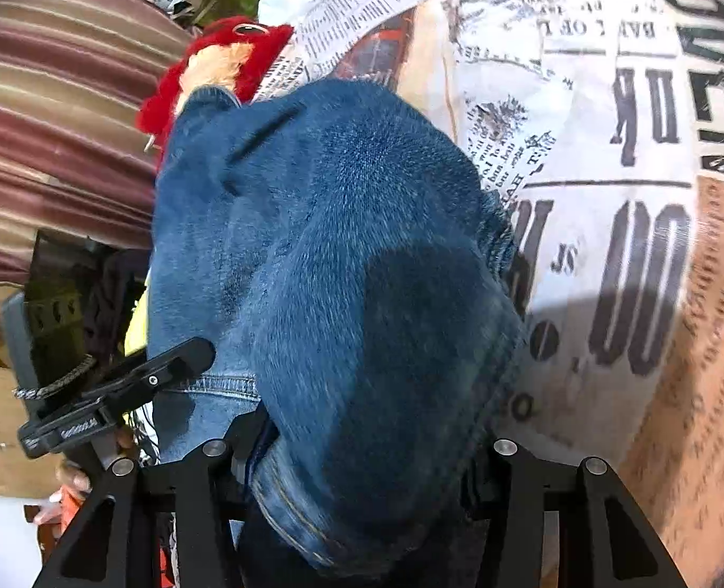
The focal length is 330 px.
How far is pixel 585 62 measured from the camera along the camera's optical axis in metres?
0.09

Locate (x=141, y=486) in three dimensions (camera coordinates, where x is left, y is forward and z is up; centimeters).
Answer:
(5.8, 6.0, -5.1)

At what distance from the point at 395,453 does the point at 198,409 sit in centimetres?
14.0

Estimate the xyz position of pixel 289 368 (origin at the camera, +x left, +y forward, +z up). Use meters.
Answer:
(0.016, 0.070, -0.017)

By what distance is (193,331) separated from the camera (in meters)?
0.16

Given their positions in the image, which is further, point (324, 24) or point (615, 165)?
point (324, 24)

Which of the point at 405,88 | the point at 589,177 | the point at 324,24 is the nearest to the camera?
the point at 589,177

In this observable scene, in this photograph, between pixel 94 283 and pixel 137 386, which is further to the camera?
pixel 94 283

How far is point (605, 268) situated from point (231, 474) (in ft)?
0.45

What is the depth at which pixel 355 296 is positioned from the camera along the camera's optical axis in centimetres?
6.4

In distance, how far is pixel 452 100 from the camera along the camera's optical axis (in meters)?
0.15

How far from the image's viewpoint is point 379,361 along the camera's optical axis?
0.06 metres

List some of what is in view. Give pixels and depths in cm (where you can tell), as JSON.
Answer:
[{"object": "red plush", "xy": [212, 64], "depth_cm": 33.6}, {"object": "printed sheet", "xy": [620, 207], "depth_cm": 8.8}, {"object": "jeans", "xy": [345, 239], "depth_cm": 6.8}, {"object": "striped curtain", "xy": [37, 127]}]

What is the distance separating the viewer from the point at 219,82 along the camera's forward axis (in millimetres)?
342

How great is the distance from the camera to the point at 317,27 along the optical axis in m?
0.26

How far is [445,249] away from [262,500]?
0.07 metres

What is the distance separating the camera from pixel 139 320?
0.30 meters

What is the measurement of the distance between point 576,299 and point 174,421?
220 mm
